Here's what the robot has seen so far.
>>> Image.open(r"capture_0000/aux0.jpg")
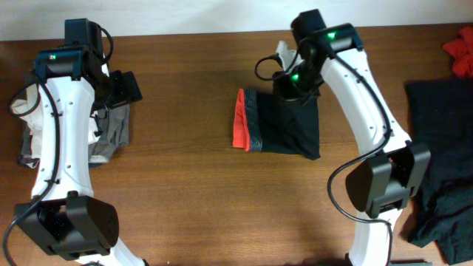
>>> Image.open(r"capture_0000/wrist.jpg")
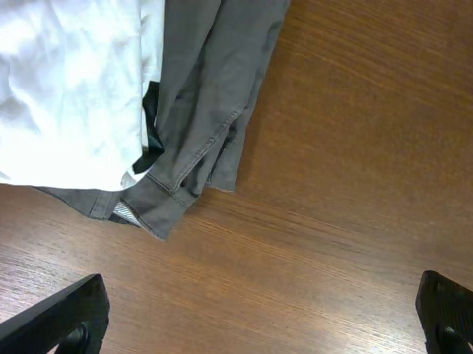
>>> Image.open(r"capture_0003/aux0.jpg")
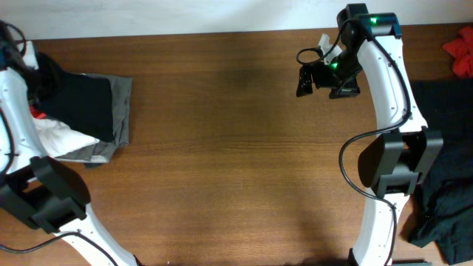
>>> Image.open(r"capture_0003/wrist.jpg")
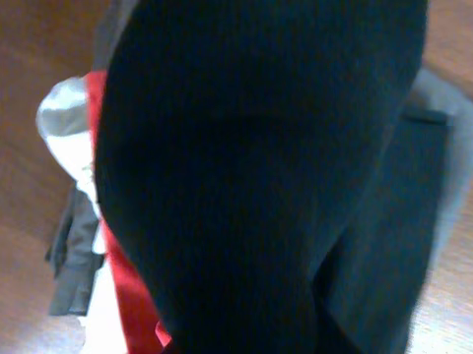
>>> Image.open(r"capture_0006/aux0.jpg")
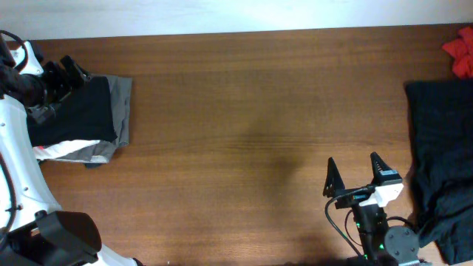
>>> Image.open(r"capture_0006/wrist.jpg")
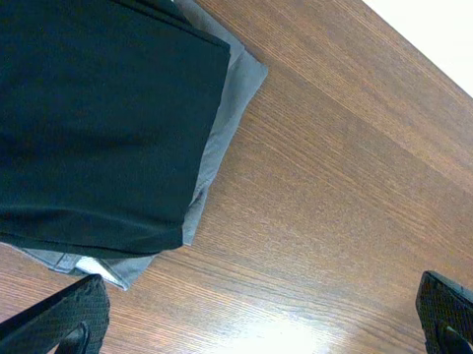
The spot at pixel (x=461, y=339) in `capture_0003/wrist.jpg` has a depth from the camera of 26.3 cm.
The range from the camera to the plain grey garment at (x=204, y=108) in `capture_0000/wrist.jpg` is 25.3 cm.
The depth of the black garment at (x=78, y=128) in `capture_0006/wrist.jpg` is 23.0 cm.
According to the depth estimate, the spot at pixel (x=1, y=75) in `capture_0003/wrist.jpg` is 30.1 cm from the camera.
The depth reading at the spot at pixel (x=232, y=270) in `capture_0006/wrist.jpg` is 37.3 cm.
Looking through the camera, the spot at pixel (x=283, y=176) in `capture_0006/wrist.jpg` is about 39.3 cm away.
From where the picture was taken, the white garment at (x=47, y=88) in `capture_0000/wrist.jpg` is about 21.7 cm away.
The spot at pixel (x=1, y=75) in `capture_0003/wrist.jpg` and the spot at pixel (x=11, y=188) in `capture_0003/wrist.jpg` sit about 10.0 cm from each other.
